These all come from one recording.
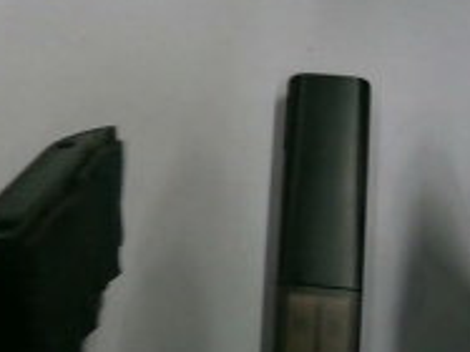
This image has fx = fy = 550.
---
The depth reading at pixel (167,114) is 12.5 cm.
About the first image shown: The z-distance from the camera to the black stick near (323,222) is 10.7 cm.
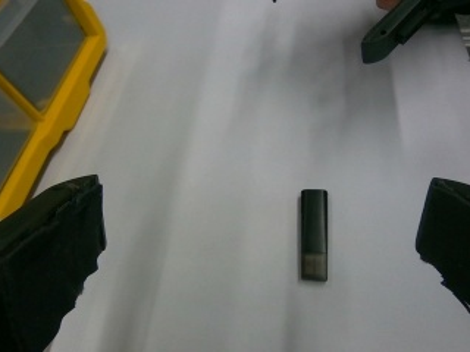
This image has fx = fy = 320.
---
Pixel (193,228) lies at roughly 23.2 cm from the camera.
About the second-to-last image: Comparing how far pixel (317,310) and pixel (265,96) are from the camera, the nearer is pixel (317,310).
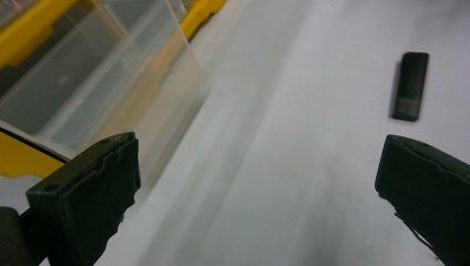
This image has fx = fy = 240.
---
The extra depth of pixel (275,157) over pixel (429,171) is 12.2 cm.
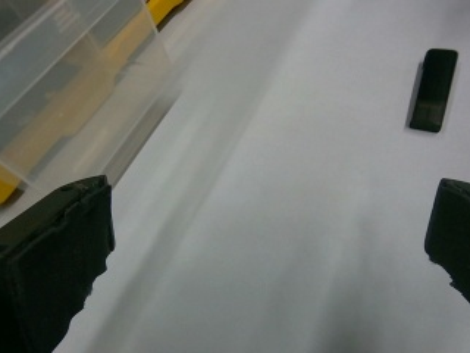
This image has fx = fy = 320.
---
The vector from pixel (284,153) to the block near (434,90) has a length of 9.4 cm.
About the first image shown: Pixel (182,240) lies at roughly 11.5 cm from the camera.
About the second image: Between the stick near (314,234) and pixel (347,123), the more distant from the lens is pixel (347,123).
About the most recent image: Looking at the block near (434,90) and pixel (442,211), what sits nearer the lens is pixel (442,211).
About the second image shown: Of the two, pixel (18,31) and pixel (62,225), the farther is pixel (18,31).
